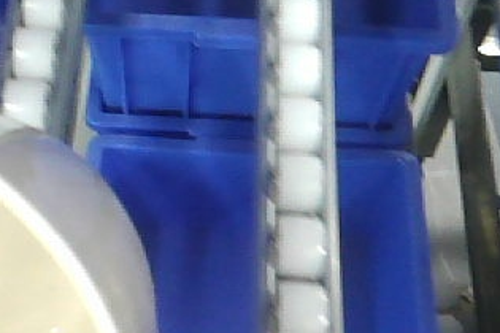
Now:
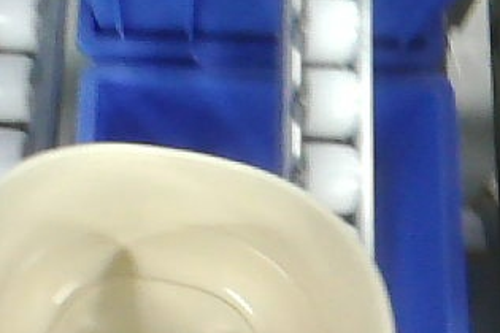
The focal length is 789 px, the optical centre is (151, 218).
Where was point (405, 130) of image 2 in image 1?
[378, 202]
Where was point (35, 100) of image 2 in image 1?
[59, 60]
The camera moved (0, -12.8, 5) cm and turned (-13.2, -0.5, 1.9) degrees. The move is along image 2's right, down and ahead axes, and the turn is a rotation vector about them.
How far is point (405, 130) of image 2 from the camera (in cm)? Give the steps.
Match in image 1: (378, 202)
Lens distortion: small
With the camera's turn undone = (378, 202) rotated by (13.2, 0.5, -1.9) degrees = (389, 8)
Shift in y = 8 - 130 = -122 px
Pixels from centre = 8 - 218 = -210 px
Depth = (focal length * move down - pixels from centre * move ahead) / shift = (789 * (-12.8) - (-210) * 5) / (-122) = (-10099.2 - (-1050)) / (-122) = -9049.2 / (-122) = 74.2 cm
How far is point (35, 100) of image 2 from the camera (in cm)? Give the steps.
Match in image 1: (59, 60)
Lens distortion: small
With the camera's turn undone = (59, 60) rotated by (13.2, 0.5, -1.9) degrees = (50, -138)
Shift in y = -138 - 100 = -238 px
Pixels from centre = -138 - 218 = -356 px
Depth = (focal length * move down - pixels from centre * move ahead) / shift = (789 * (-12.8) - (-356) * 5) / (-238) = (-10099.2 - (-1780)) / (-238) = -8319.2 / (-238) = 35.0 cm
